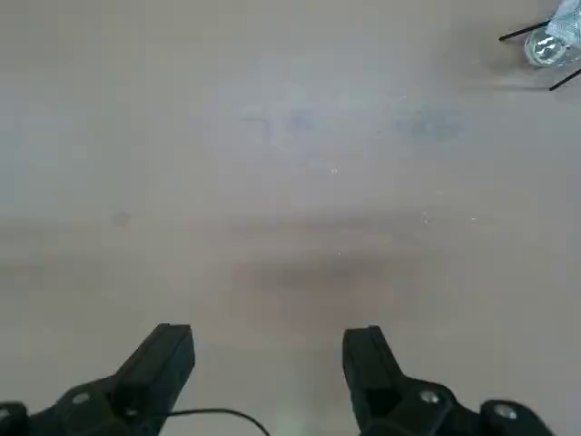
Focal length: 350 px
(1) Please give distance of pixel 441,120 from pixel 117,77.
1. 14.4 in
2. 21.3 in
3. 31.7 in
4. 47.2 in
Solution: 2
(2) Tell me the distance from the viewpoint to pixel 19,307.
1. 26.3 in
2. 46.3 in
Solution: 1
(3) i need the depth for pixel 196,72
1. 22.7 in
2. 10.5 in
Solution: 1
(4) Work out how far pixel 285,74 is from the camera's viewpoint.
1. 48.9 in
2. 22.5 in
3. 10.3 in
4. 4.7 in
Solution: 2
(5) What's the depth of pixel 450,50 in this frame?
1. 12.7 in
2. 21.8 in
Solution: 2
